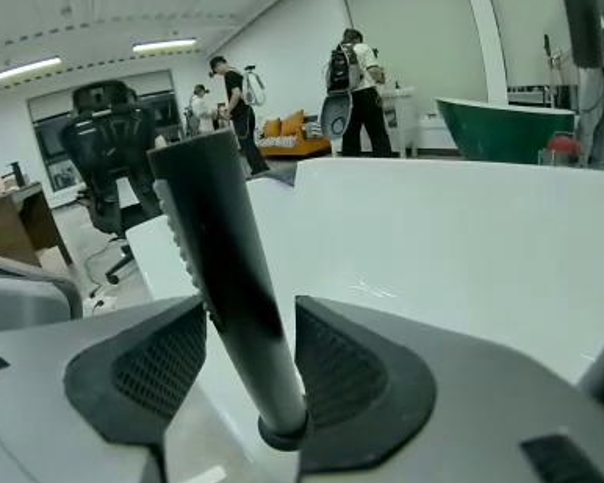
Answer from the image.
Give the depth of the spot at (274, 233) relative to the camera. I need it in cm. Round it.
78 cm
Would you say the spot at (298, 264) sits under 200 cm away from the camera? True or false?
true
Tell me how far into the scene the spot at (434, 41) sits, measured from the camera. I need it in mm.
2005 mm
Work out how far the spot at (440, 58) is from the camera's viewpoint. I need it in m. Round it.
2.09 m
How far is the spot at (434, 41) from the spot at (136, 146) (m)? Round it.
3.17 m
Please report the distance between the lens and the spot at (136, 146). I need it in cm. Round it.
97 cm
